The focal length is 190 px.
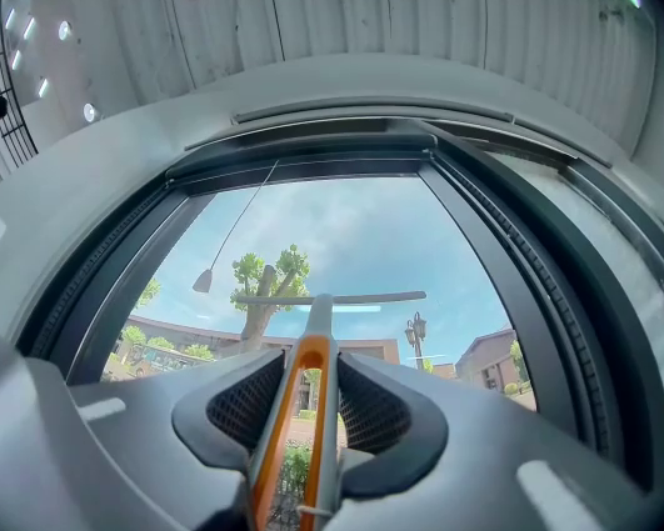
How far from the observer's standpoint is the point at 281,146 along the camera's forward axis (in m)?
0.433

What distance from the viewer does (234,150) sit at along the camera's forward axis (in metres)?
0.447

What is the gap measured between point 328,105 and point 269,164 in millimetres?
782

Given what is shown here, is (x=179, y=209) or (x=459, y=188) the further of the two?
(x=179, y=209)

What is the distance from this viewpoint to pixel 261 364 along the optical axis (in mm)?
79

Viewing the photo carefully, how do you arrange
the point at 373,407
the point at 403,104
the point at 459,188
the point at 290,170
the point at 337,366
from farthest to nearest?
1. the point at 403,104
2. the point at 290,170
3. the point at 459,188
4. the point at 337,366
5. the point at 373,407

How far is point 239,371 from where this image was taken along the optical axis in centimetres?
6.7

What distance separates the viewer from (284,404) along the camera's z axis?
0.259 ft

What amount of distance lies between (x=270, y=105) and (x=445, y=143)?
105.3 cm

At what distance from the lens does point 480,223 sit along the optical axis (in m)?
0.272

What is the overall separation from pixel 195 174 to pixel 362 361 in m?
0.648

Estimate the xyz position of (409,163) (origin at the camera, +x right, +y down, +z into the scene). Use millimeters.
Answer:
(204, -263, 437)

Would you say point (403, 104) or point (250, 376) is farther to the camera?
point (403, 104)

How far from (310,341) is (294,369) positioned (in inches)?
0.77

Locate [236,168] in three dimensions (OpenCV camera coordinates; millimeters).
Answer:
(-257, -268, 442)

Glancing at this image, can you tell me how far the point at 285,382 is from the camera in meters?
0.090

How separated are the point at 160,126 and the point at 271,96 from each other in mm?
720

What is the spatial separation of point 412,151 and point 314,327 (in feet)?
1.642

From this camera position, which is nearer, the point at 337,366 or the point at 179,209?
the point at 337,366

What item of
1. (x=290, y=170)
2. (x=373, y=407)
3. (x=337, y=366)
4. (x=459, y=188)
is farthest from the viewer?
(x=290, y=170)

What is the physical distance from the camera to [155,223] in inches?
16.35

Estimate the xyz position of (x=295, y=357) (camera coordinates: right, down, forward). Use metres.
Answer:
(-0.020, 0.054, 0.101)

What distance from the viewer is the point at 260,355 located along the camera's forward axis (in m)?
0.088
